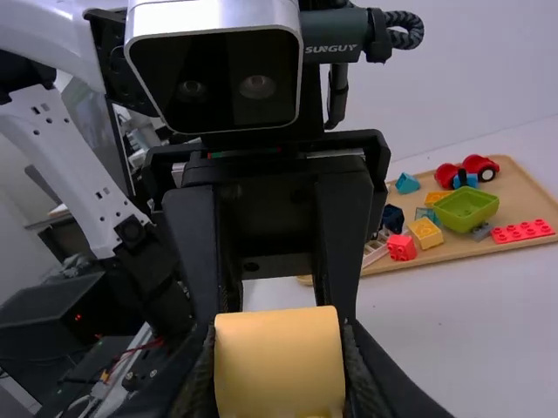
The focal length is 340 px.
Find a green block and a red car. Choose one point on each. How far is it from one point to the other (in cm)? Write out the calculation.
Green block: at (464, 209), depth ≈ 49.1 cm
Red car: at (481, 165), depth ≈ 57.1 cm
Offset across the image ≈ 10.4 cm
Depth offset = 57.1 - 49.1 = 8.0 cm
Total distance = √(offset across the image² + depth offset²) = √(10.4² + 8.0²) = 13.1 cm
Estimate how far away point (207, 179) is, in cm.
12.6
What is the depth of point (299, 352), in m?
0.084
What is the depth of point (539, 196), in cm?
49.0
